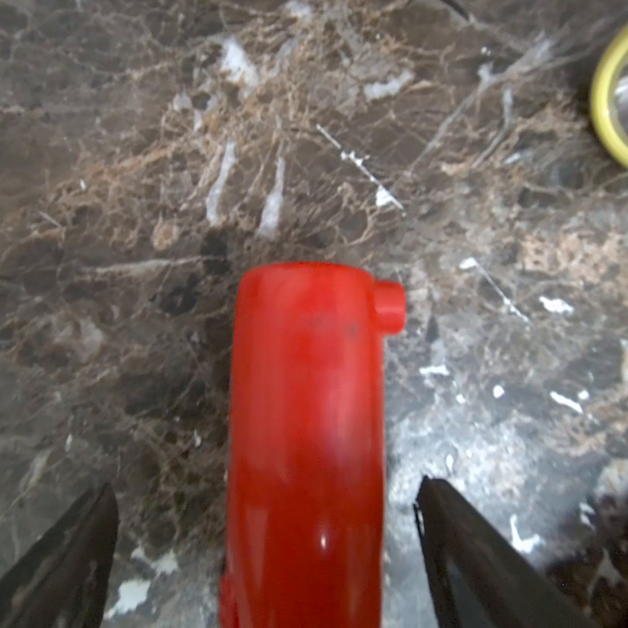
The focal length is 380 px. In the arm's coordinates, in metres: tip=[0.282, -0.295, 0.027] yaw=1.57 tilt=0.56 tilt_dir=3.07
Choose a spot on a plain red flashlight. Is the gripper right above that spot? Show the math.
Plain red flashlight: at (307, 406)
Going straight down, the gripper lands at: (266, 502)
Gap right in the image ≈ 0.007 m
Gap up in the image ≈ 0.026 m
Image right, in the arm's axes = (cos(yaw), sin(yaw)) = (cos(1.57), sin(1.57)) = (0.001, 1.000)
Image up, in the arm's axes = (-sin(yaw), cos(yaw)) = (-1.000, 0.001)
Move = gap right × image right + gap up × image up = 0.007 × (0.001, 1.000) + 0.026 × (-1.000, 0.001) = (-0.026, 0.007) m
Goal = tip + move = (0.282, -0.295) + (-0.026, 0.007) = (0.256, -0.288) m
Distance to move = √((-0.026)² + 0.007²) = 0.027 m
Lined up (within 0.02 m)? 0.027 ≥ 0.02, so no
